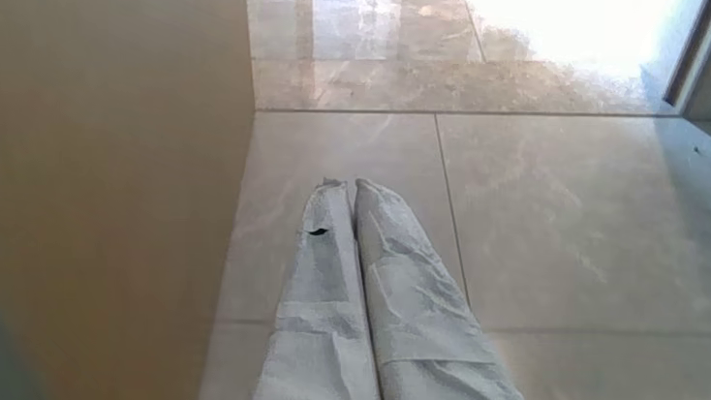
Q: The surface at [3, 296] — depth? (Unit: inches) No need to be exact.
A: 13 inches
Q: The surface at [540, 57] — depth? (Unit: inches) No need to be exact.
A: 65 inches
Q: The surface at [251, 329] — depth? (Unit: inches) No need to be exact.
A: 37 inches
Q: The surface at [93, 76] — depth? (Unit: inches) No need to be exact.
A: 18 inches
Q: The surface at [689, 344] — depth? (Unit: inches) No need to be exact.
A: 38 inches
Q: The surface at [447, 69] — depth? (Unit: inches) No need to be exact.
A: 63 inches
